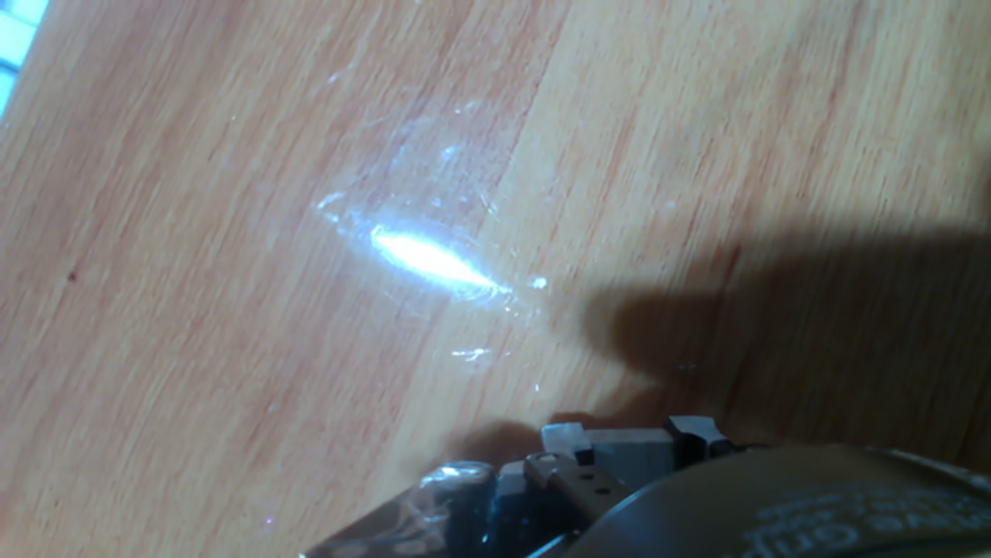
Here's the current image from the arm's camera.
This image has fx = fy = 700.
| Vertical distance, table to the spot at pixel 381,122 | 0.0 centimetres |
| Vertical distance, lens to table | 23.9 centimetres |
